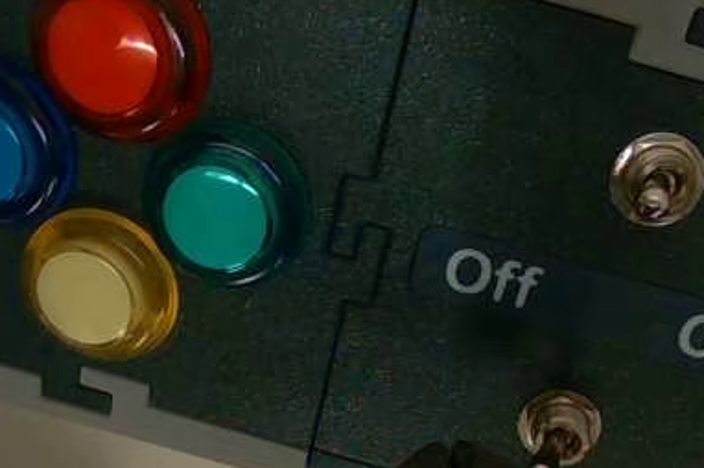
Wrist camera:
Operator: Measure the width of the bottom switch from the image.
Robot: 17 millimeters
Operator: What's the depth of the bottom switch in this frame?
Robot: 162 millimeters
